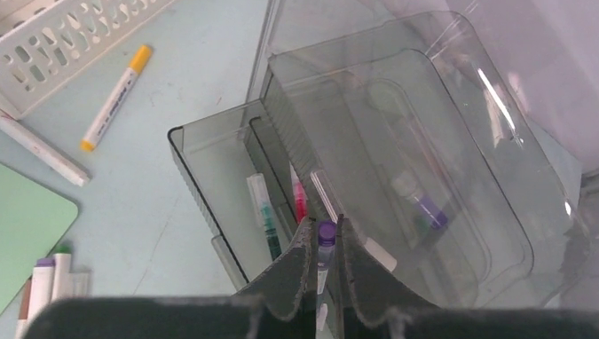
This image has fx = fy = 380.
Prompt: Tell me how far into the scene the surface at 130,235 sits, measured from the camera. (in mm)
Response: Roughly 361 millimetres

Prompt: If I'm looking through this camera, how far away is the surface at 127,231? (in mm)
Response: Roughly 361 millimetres

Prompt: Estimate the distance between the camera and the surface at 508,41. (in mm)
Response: Roughly 456 millimetres

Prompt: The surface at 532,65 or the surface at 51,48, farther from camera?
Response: The surface at 532,65

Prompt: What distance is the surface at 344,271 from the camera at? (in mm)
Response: Roughly 91 millimetres

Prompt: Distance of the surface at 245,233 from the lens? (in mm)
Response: Roughly 386 millimetres

